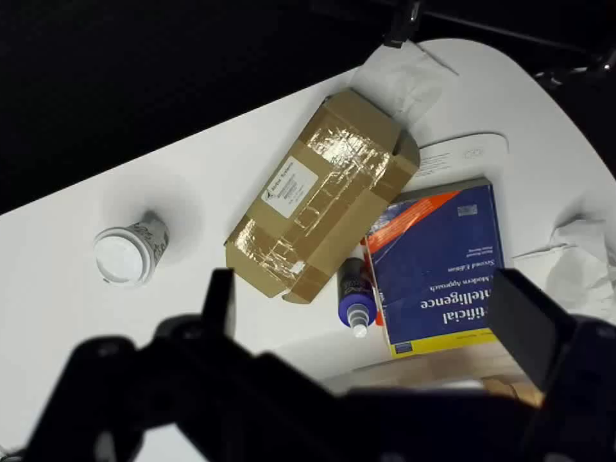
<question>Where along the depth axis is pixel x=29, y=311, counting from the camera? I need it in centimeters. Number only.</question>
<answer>80.2</answer>
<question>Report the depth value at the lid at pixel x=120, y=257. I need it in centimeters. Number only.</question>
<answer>63.2</answer>
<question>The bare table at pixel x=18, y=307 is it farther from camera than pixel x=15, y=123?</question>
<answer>no</answer>
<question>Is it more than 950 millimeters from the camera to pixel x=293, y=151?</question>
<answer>no</answer>
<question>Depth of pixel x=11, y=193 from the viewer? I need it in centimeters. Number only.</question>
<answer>149.8</answer>
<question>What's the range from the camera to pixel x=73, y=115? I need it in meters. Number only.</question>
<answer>1.413</answer>
